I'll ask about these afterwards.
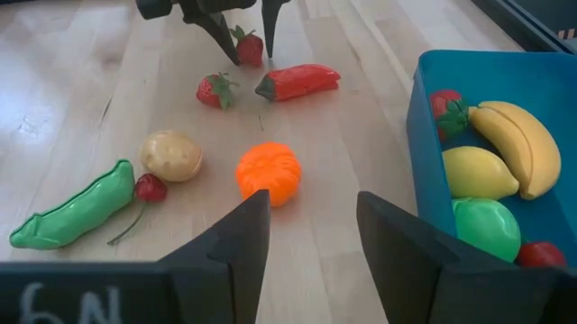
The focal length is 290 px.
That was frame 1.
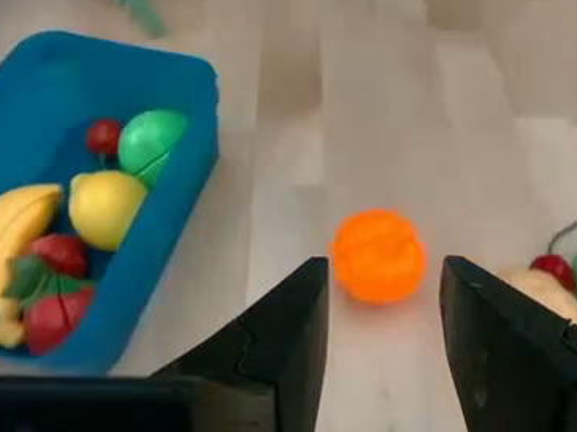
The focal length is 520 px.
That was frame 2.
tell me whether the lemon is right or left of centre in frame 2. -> Left
